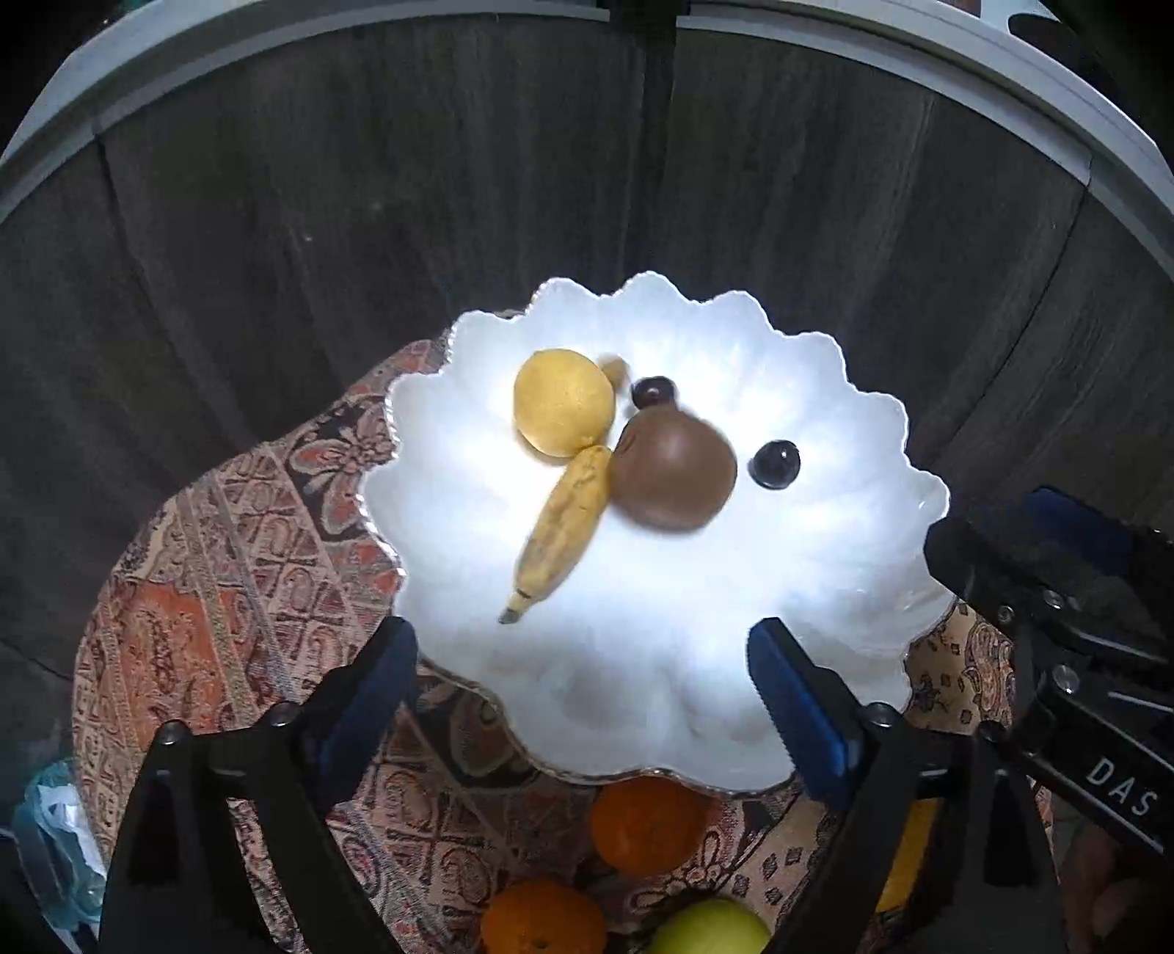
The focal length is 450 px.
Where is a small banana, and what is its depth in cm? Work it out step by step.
Position in the image: (572, 511)
Edge pixels: (534, 526), (585, 550)
Apparent span = sqrt((585 - 534)^2 + (550 - 526)^2) = 56 px
Physical span ≈ 2.5 cm
Distance = focal length * physical span / apparent span = 450 * 2.5 / 56 = 20.1 cm
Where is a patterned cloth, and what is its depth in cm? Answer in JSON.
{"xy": [254, 584], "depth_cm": 20.4}
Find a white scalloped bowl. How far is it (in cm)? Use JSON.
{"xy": [625, 674], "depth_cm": 19.0}
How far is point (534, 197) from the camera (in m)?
0.339
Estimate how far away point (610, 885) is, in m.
0.139
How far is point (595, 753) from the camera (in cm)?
12.8
